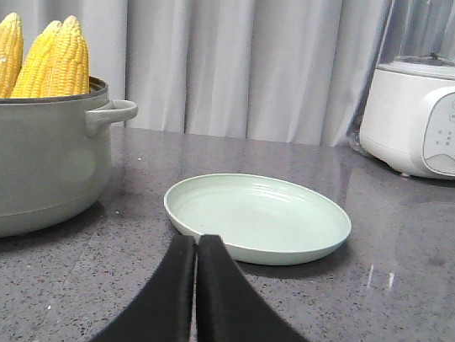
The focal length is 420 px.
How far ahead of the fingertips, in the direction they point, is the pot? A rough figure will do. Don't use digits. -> Twenty-three centimetres
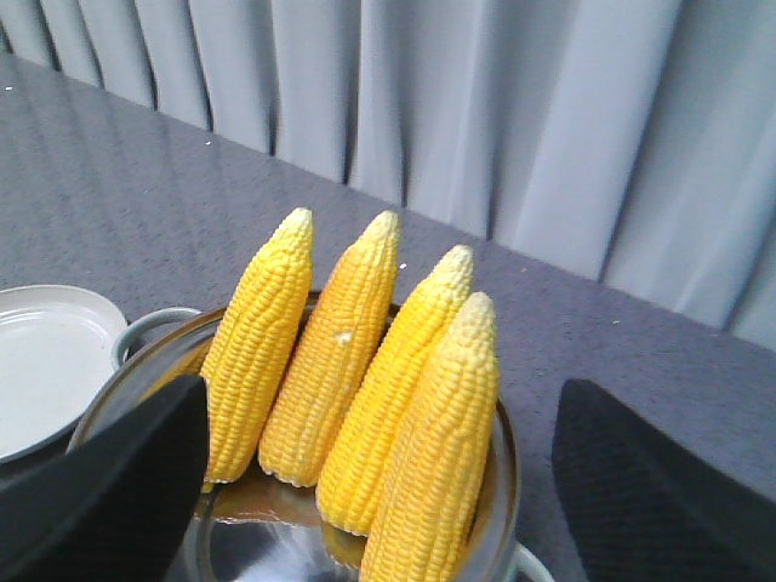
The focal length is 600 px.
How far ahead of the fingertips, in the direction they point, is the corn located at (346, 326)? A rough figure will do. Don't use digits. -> Twenty-three centimetres
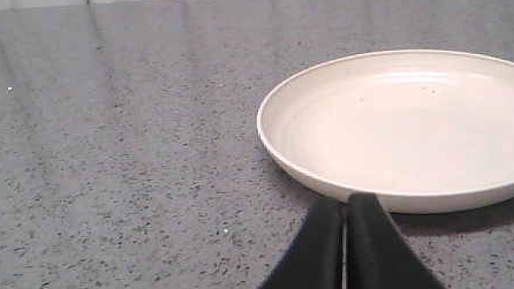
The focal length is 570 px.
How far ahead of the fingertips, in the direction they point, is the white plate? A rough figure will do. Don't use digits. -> Twenty-three centimetres
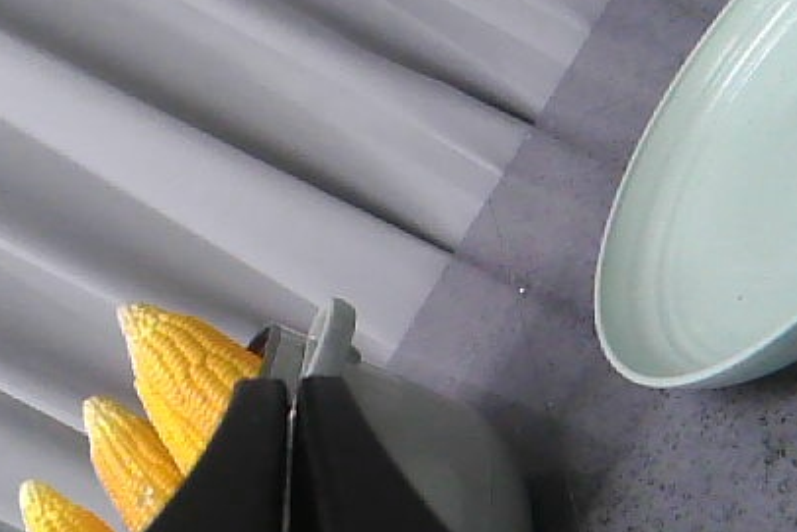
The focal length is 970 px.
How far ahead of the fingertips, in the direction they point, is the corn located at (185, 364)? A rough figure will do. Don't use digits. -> Twenty-nine centimetres
